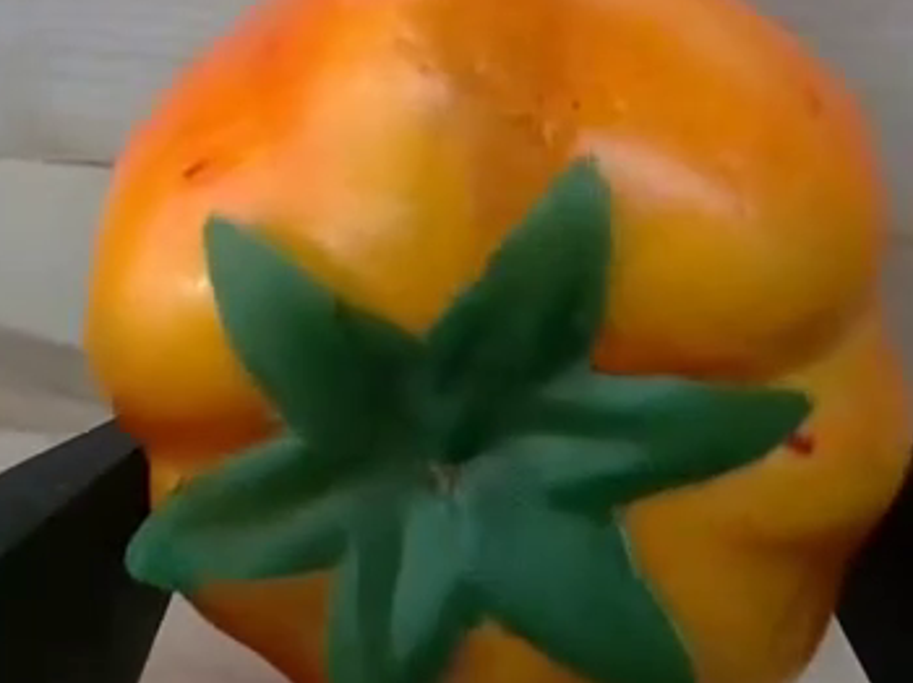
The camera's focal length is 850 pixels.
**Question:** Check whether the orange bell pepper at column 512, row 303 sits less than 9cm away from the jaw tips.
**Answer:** yes

